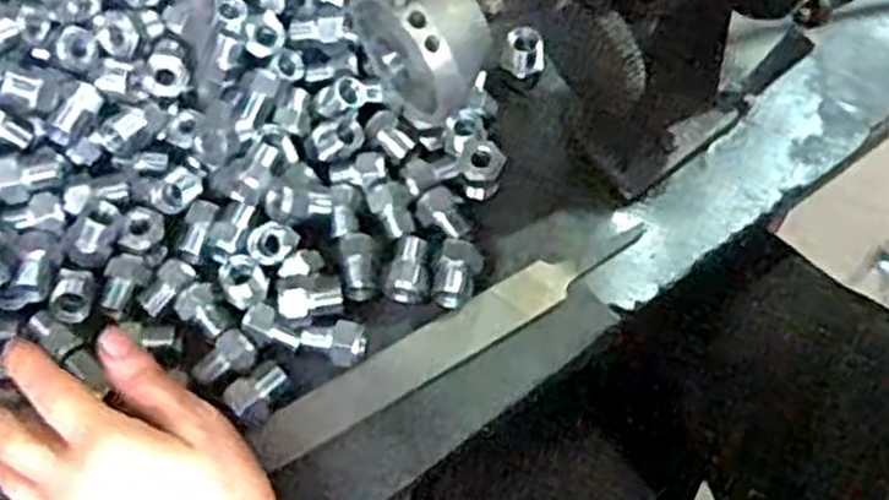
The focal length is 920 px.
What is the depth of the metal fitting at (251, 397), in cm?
42.3
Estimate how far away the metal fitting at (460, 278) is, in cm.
44.9
